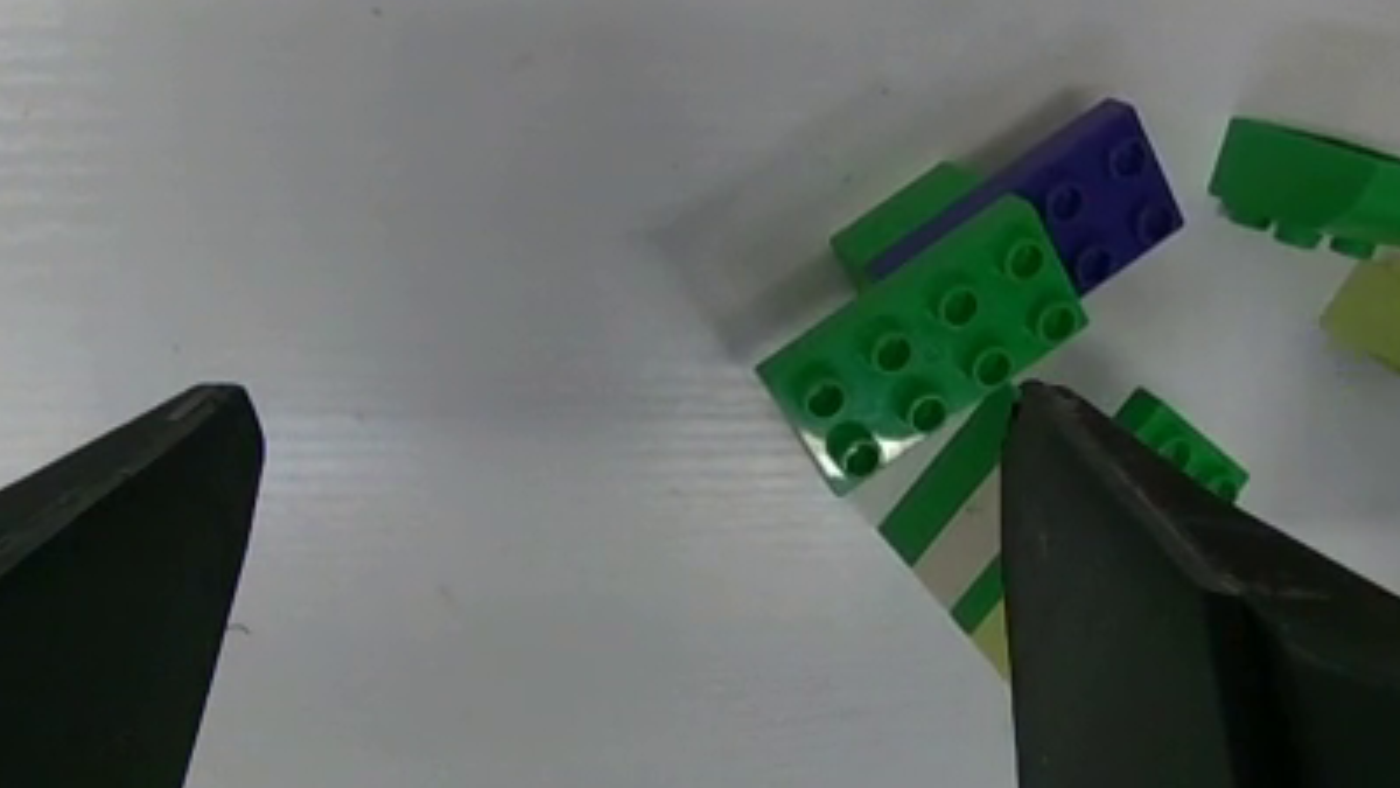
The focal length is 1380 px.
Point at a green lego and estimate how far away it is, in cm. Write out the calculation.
Position in the image: (1307, 187)
Edge pixels: (1336, 245), (1361, 147)
Apparent size = sqrt((1361 - 1336)^2 + (245 - 147)^2) = 101 px
Actual size ≈ 2.1 cm
Depth = focal length * actual size / apparent size = 1380 * 2.1 / 101 = 28.7 cm
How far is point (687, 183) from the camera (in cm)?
29.0
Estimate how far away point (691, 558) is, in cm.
31.7
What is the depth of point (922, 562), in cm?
31.0
